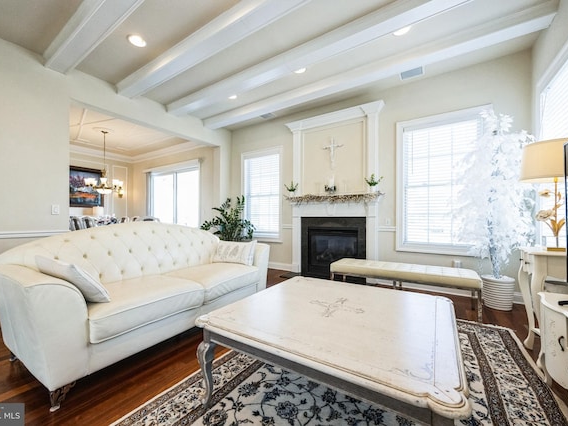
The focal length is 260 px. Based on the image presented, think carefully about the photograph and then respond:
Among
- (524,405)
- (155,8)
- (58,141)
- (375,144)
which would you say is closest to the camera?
(524,405)

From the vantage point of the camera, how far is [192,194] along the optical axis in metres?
6.37

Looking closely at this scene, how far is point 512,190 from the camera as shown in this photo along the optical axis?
9.36ft

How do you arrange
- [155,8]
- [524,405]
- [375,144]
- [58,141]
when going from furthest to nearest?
1. [375,144]
2. [58,141]
3. [155,8]
4. [524,405]

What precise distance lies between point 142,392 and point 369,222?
3531mm

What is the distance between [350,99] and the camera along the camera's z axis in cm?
438

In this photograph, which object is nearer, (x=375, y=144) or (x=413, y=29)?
(x=413, y=29)

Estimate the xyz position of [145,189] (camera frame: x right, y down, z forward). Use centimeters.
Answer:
(-406, -69, 735)

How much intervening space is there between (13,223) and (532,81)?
6212mm

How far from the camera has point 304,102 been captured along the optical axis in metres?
4.21

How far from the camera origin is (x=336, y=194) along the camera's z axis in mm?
4454

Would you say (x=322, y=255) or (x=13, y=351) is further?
(x=322, y=255)

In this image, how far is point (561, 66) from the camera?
238 centimetres

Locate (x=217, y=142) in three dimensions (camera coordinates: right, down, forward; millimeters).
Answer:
(-1436, -1511, 5450)

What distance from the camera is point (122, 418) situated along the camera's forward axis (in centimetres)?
128

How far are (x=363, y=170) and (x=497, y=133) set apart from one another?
1.67 m

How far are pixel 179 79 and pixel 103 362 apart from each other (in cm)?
345

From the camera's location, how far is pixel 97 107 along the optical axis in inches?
138

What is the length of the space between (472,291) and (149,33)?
4319 millimetres

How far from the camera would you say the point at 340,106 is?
4488 millimetres

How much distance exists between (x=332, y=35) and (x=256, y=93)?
1753 millimetres

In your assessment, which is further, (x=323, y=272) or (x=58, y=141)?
(x=323, y=272)

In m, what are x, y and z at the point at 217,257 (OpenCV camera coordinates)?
(-0.80, 0.53, 3.05)
